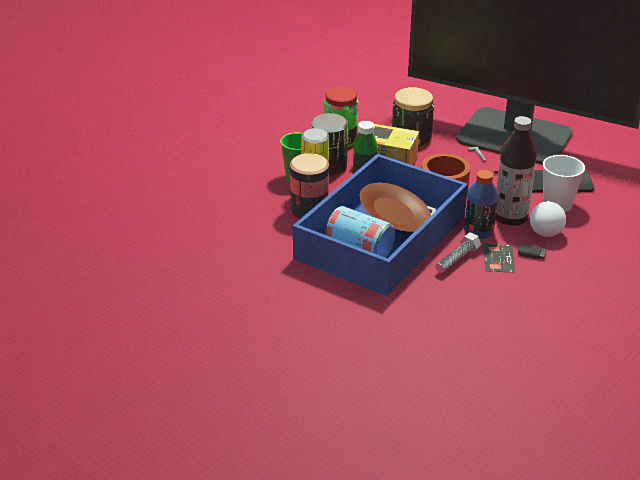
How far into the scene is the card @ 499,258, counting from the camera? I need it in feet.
Close to 7 ft.

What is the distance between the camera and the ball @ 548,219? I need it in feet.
Somewhere near 7 ft.

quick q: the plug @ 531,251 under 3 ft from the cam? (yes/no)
no

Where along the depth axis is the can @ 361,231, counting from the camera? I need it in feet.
7 ft, roughly.

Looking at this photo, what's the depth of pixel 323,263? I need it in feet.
7 ft, roughly.

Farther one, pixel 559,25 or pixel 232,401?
My answer is pixel 559,25.

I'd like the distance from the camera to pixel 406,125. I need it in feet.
8 ft or so.

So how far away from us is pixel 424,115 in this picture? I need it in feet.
I'd estimate 8 ft.

